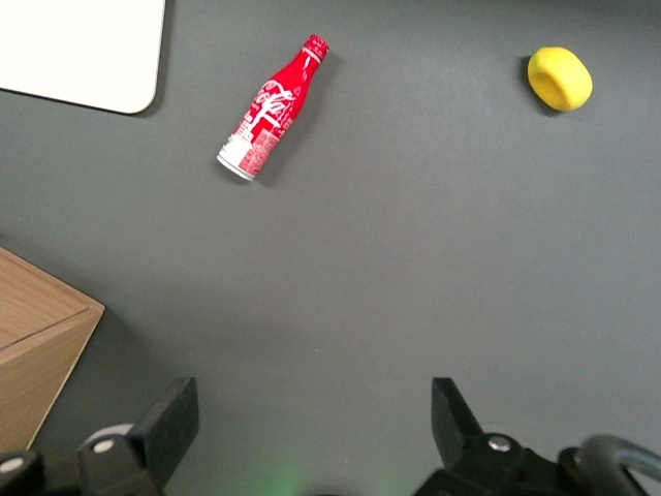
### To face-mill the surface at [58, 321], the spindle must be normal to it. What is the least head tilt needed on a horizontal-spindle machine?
roughly 0°

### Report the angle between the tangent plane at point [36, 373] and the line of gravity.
roughly 1°

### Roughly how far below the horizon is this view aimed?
roughly 81°

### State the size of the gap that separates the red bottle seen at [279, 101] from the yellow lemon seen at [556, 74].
roughly 246 millimetres

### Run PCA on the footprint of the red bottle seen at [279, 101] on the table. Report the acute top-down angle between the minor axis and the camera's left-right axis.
roughly 37°

